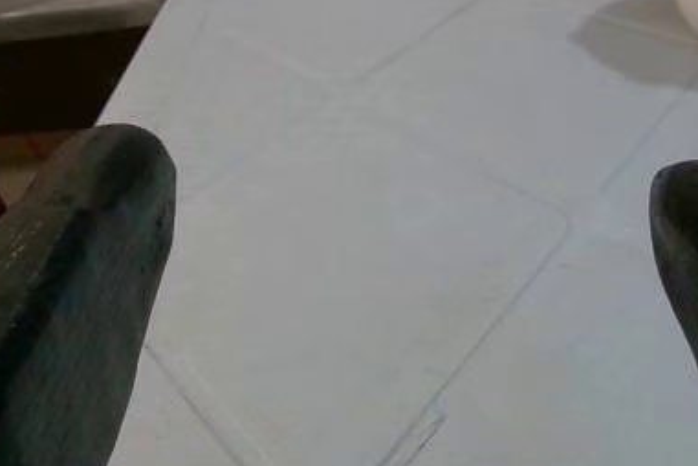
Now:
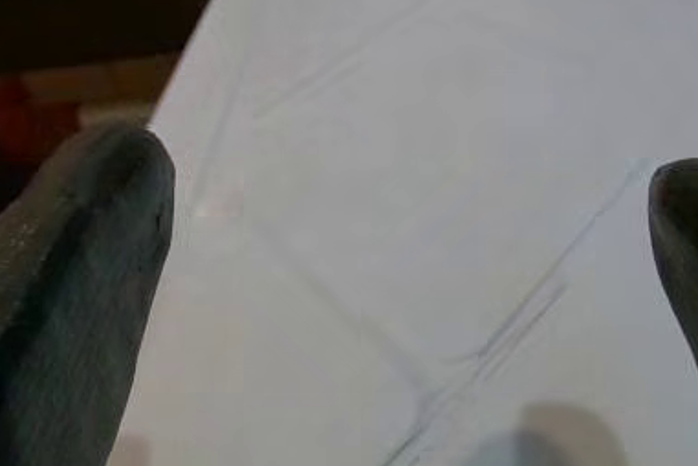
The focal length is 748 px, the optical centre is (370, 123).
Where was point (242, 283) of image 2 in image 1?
hidden
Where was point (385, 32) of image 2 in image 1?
[286, 131]
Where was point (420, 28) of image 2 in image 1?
[321, 128]
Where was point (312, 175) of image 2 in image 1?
[199, 288]
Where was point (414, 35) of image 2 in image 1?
[315, 136]
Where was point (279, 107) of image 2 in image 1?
hidden
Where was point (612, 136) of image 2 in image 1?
[498, 253]
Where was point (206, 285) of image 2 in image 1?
hidden
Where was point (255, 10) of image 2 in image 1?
[159, 101]
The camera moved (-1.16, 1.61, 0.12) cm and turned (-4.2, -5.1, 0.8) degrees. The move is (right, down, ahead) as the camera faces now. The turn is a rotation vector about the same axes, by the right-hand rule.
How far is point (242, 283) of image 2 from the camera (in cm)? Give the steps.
Match in image 1: hidden, so can't triangulate
Depth by eye ≈ 17.9 cm
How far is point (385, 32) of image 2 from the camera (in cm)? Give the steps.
Match in image 1: (286, 131)
Lens distortion: small
With the camera's turn undone = (286, 131) rotated by (4.2, 5.1, -0.8) degrees = (353, 77)
Shift in y = 77 - 32 = 45 px
Pixels from centre = 77 - 123 = -46 px
Depth = (focal length · move down - pixels from centre · move ahead) / shift = (748 · 1.61 - (-46) · 0.12) / 45 = (1204.28 - (-5.52)) / 45 = 1209.8 / 45 = 26.9 cm
